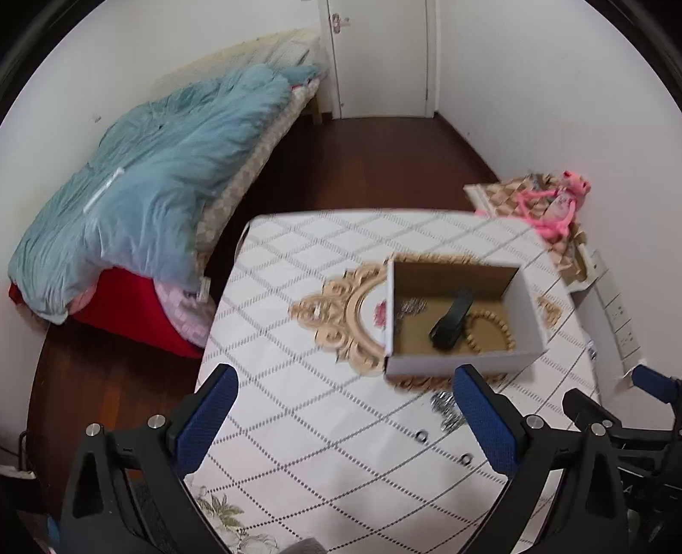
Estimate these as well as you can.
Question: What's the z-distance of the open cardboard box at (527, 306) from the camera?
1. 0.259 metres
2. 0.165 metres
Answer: 1

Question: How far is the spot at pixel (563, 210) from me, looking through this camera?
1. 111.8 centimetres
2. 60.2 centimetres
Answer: 2

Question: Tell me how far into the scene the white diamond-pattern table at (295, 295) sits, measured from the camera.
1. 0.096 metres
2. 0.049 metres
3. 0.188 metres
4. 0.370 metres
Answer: 4

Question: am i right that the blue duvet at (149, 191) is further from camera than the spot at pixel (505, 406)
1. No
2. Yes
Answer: 2

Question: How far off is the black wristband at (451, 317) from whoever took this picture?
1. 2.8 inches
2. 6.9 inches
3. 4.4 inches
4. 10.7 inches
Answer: 4

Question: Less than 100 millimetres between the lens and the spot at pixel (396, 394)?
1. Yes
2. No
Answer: 2

